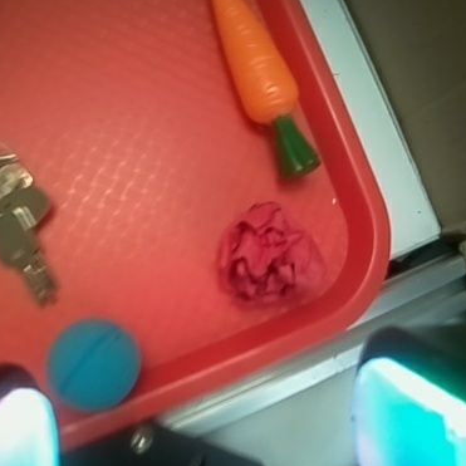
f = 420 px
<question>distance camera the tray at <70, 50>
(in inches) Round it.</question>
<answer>9 in</answer>
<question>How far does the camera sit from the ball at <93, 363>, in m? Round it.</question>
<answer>0.18 m</answer>
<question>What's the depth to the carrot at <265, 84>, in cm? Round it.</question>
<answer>21 cm</answer>
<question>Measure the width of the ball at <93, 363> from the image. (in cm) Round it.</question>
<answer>4 cm</answer>
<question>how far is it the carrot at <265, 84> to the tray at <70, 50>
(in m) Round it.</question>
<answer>0.11 m</answer>
